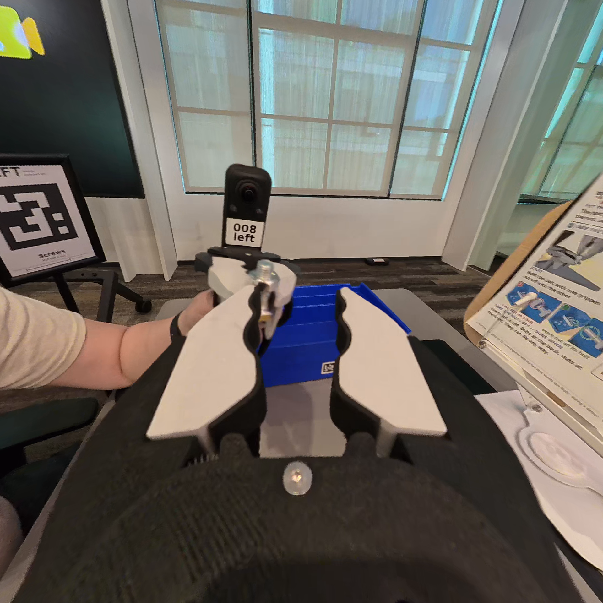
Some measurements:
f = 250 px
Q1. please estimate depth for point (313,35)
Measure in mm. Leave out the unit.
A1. 2197

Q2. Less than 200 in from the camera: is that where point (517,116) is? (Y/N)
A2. Y

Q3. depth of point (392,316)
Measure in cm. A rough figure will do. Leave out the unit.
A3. 51

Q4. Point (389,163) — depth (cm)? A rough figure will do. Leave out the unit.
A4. 281

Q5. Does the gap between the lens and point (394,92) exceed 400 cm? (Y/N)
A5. N

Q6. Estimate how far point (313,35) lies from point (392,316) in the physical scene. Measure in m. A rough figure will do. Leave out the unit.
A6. 2.89

